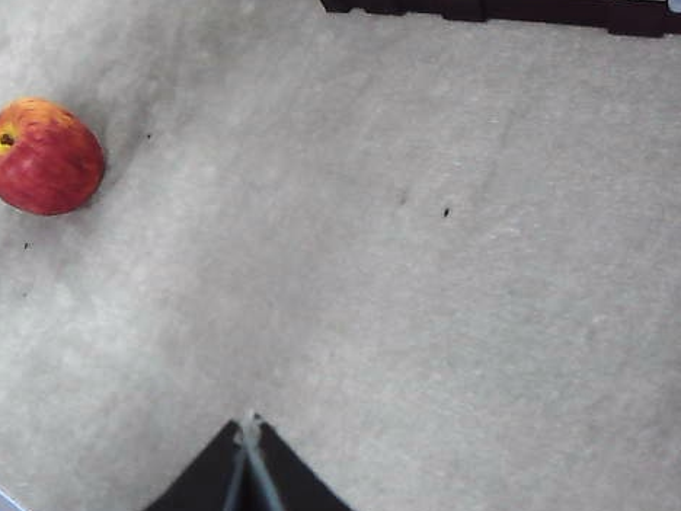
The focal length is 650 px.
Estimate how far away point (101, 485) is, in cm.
39.1
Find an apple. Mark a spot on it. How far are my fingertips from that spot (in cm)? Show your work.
Where the fingertips would meet: pixel (253, 434), depth ≈ 13.4 cm
Apple: pixel (41, 157), depth ≈ 40.9 cm
Forward = object depth − fingertip depth = 40.9 − 13.4 = 27.5 cm
Right of the fingertips ≈ -13.2 cm
Down from the fingertips ≈ -11.9 cm
Straight-line distance = √(forward² + right² + down²) = √(27.5² + (-13.2)² + (-11.9)²) = 32.7 cm
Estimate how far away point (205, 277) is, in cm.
39.4
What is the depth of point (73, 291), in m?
0.443
